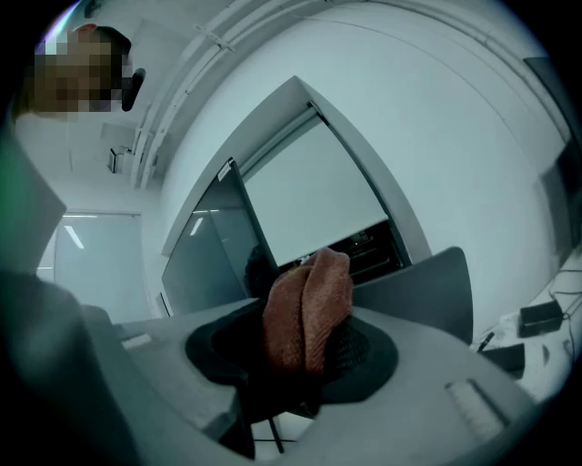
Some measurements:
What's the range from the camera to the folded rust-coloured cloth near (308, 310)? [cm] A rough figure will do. 8 cm
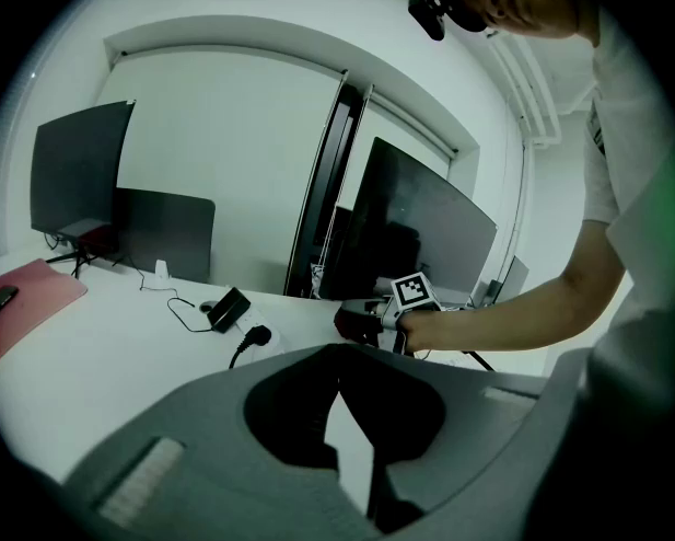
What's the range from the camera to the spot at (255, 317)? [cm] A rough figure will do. 31 cm
